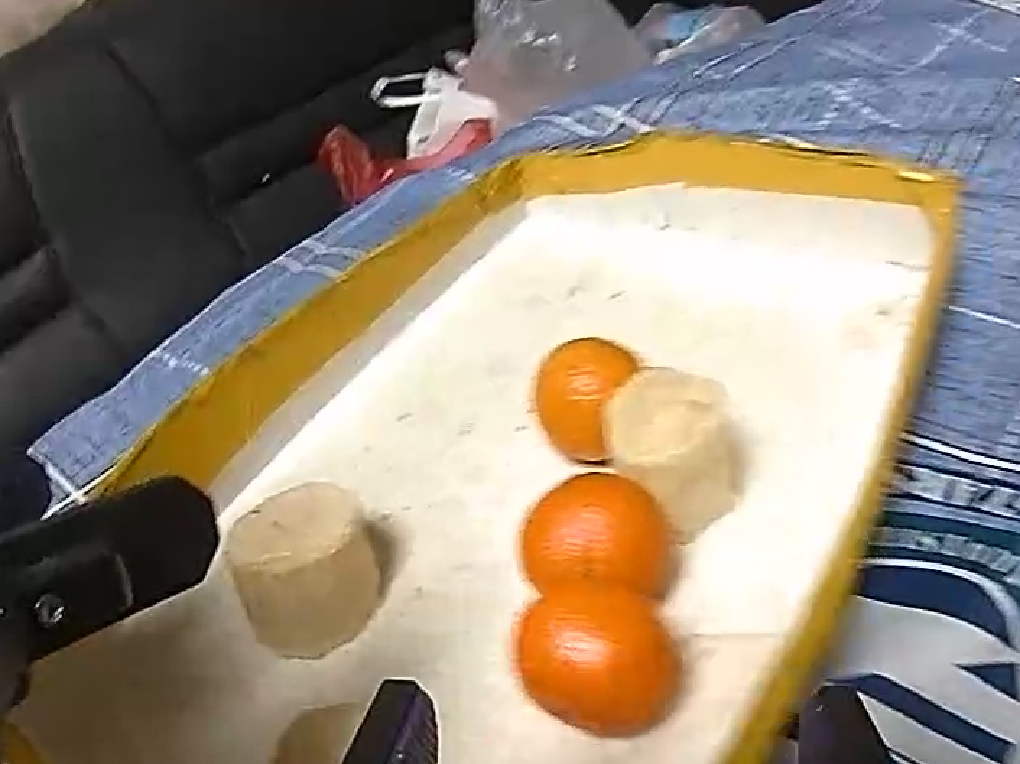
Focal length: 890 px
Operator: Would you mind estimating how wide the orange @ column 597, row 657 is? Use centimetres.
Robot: 3.5 centimetres
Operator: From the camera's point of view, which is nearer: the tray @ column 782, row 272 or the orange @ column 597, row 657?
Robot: The orange
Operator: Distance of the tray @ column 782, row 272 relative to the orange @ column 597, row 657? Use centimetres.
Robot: 18.9 centimetres
